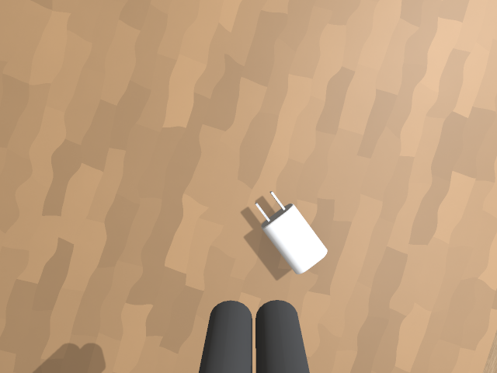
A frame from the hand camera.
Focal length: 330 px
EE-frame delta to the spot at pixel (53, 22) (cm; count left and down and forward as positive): 13.2, -11.6, 15.9
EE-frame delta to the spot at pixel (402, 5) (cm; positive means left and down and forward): -10.6, -13.1, 17.4
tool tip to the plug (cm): 12.0
